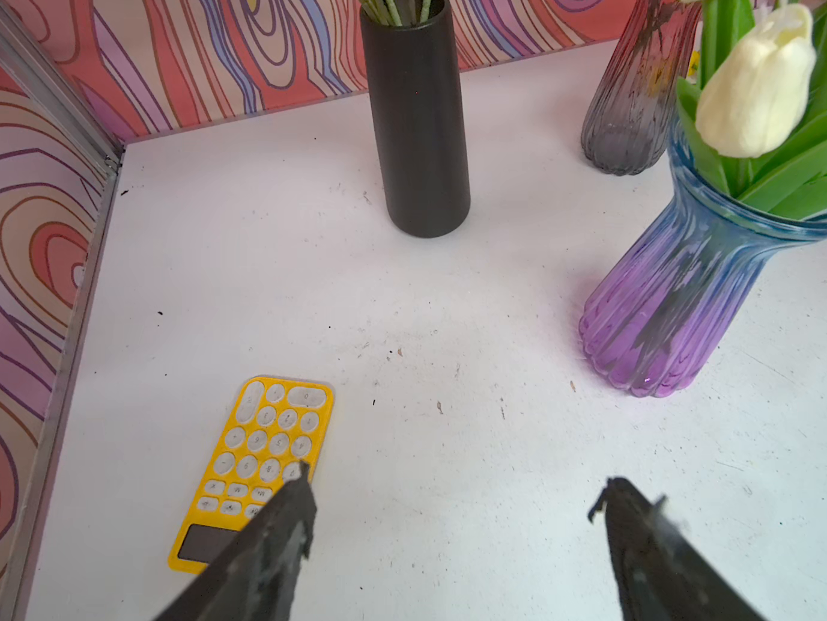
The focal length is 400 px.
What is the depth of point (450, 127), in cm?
36.6
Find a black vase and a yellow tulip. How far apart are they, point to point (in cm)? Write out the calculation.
Black vase: pixel (412, 58), depth ≈ 30.7 cm
Yellow tulip: pixel (753, 103), depth ≈ 13.6 cm
Offset in the image plane ≈ 16.6 cm
Depth offset = 30.7 − 13.6 = 17.1 cm
Total distance = √(offset in the image plane² + depth offset²) = √(16.6² + 17.1²) = 23.8 cm
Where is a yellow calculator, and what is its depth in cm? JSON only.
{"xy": [272, 433], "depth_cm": 34.5}
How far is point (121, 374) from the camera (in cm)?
38.5
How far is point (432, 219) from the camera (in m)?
0.43
